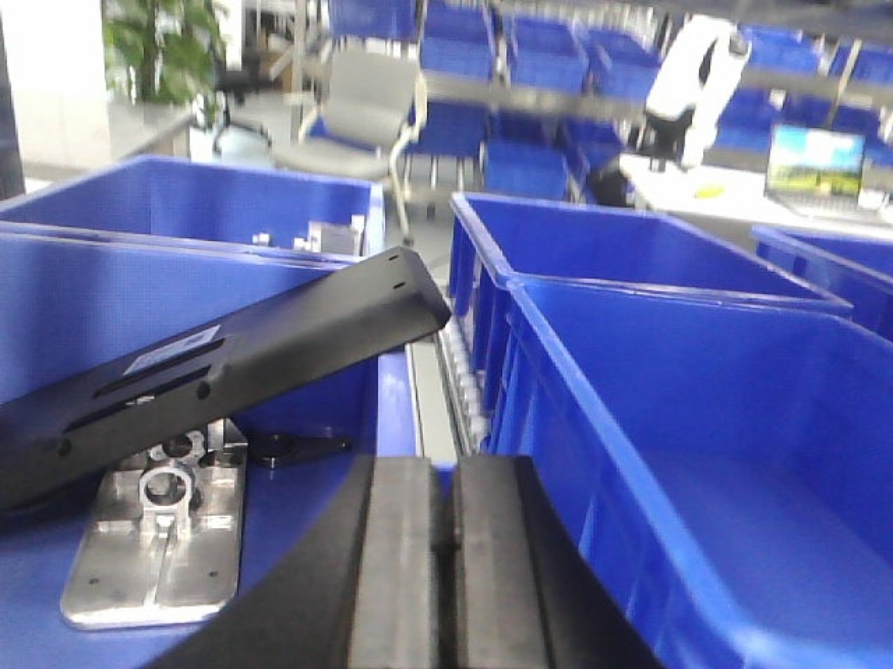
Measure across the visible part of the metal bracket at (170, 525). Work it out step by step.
True span ≈ 9.8 cm
Opposite edges: (91, 522), (242, 528)
Span in the image = √((242 − 91)² + (528 − 522)²) = 151 px
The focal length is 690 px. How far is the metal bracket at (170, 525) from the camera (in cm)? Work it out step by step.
Distance from the camera = focal length × true span ÷ span in the image = 690 × 9.8 ÷ 151 = 44.8 cm
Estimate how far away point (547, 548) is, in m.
0.092
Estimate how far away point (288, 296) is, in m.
0.542
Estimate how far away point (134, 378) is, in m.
0.487
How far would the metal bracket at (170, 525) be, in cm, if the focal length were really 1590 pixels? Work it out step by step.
Distance from the camera = focal length × true span ÷ span in the image = 1590 × 9.8 ÷ 151 = 103.2 cm
